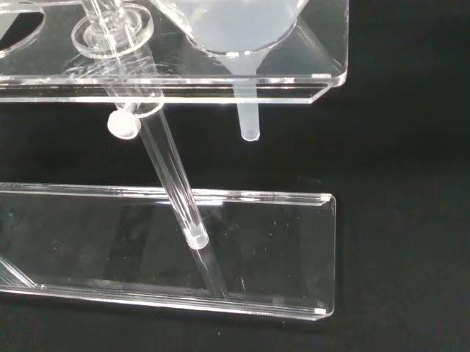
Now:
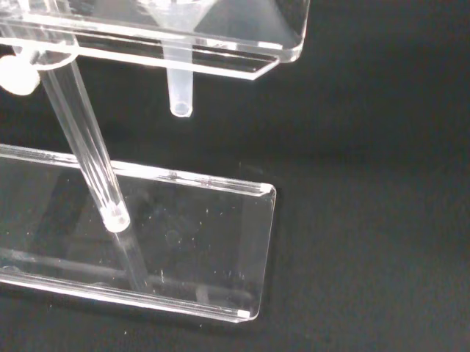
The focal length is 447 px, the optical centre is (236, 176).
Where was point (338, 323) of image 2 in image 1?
[410, 311]
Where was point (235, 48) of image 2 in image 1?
[292, 81]
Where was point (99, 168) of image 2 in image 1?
[181, 194]
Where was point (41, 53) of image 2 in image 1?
[138, 105]
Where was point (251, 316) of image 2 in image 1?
[327, 312]
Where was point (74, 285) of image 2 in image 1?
[168, 298]
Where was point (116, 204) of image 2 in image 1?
[196, 224]
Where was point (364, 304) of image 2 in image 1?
[432, 293]
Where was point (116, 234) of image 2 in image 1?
[197, 251]
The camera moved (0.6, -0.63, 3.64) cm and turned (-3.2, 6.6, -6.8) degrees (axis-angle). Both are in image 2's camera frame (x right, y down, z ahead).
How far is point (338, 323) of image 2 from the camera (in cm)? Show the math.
Match in image 1: (410, 311)
Lens distortion: small
With the camera's turn undone = (410, 311) rotated by (3.2, -6.6, 6.8) degrees = (336, 296)
Shift in y = 296 - 323 = -27 px
Pixels from centre = 296 - 176 = 120 px
Depth = (focal length * move down - pixels from centre * move ahead) / shift = (447 * (-0.63) - 120 * 3.64) / (-27) = (-281.61 - 436.8) / (-27) = -718.41 / (-27) = 26.6 cm
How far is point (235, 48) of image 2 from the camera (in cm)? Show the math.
Match in image 1: (292, 81)
Lens distortion: small
With the camera's turn undone = (292, 81) rotated by (3.2, -6.6, 6.8) degrees = (253, 60)
Shift in x = 253 - 235 = 18 px
Pixels from centre = 253 - 236 = 17 px
Depth = (focal length * move right - pixels from centre * move ahead) / shift = (447 * 0.6 - 17 * 3.64) / 18 = (268.2 - 61.88) / 18 = 206.32 / 18 = 11.5 cm
